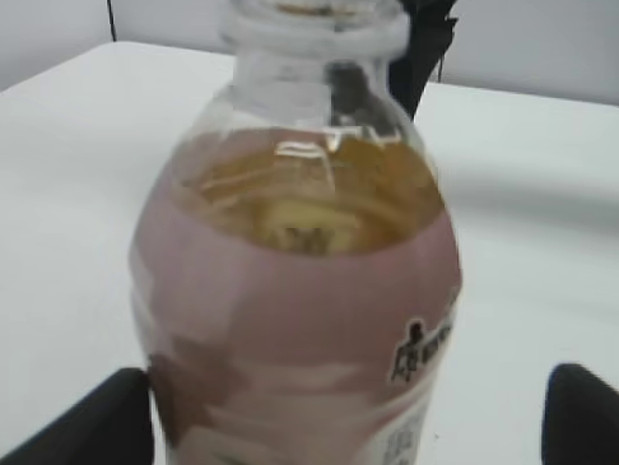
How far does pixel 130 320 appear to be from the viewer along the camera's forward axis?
1.085ft

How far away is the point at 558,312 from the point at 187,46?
539 millimetres

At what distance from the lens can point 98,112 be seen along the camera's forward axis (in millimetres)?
562

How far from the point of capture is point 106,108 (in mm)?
568

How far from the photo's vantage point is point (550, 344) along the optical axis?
32.0 centimetres

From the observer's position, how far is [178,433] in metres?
0.11

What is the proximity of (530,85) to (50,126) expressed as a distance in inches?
17.76

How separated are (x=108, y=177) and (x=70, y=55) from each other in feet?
1.05

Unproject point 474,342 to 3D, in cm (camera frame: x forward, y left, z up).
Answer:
(32.0, -8.5, -5.6)

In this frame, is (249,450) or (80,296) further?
(80,296)

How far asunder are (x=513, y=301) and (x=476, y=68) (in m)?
0.35

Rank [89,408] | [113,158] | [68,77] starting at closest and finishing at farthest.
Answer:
[89,408], [113,158], [68,77]

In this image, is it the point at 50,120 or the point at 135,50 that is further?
the point at 135,50

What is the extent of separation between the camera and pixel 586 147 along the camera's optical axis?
1.712 ft

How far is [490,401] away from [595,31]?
1.426ft

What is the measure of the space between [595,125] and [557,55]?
0.09 meters

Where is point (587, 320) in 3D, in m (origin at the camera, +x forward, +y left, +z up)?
(0.336, -0.151, -0.048)

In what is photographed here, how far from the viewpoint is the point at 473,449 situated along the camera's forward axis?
0.27m

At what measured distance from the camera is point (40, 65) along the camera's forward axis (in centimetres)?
68.2

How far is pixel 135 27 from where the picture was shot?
73.7 cm

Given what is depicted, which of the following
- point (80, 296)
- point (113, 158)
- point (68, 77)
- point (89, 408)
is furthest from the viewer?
point (68, 77)

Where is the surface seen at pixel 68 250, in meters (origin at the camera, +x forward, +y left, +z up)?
(0.383, 0.144, -0.011)

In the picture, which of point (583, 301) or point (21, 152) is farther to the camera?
point (21, 152)
